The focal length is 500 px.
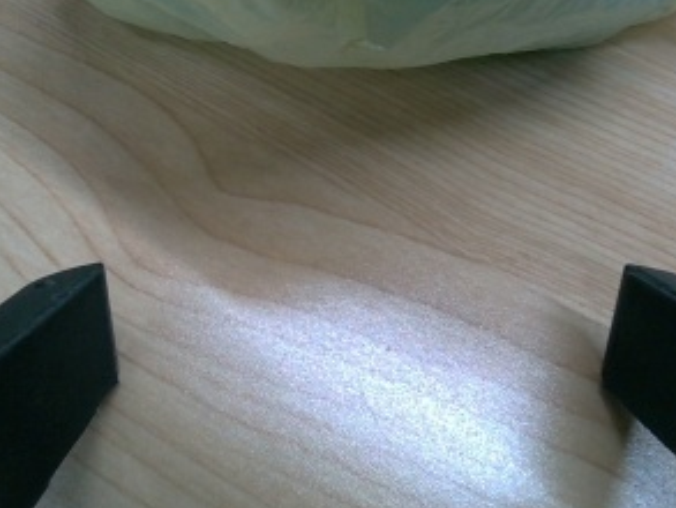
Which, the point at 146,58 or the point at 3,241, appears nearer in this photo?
the point at 3,241

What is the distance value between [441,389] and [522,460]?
19 mm

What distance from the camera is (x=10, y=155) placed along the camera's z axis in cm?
11.7

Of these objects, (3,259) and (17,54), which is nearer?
(3,259)

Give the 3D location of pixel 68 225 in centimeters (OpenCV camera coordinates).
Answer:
(-6.1, -0.7, 11.0)

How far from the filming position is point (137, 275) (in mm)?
106

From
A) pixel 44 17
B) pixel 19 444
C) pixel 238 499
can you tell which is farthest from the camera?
pixel 44 17

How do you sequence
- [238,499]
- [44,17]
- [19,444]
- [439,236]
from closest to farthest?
1. [19,444]
2. [238,499]
3. [439,236]
4. [44,17]

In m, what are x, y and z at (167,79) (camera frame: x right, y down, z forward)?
(-0.045, -0.046, 0.130)

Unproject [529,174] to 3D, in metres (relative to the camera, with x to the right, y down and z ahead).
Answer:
(0.045, -0.019, 0.122)

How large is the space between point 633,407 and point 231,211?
0.087 m

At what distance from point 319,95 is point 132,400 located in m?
0.085

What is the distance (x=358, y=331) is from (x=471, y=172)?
49mm

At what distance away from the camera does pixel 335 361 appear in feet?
0.328

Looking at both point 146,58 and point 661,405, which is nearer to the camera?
point 661,405

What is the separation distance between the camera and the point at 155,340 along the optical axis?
10.0cm

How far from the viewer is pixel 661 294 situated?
0.247 feet

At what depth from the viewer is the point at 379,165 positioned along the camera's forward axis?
121 mm

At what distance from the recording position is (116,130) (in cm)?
12.2

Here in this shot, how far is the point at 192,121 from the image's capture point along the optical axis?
12.5cm

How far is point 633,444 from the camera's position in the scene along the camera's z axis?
0.096 meters

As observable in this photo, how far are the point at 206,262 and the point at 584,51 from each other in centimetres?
11.6
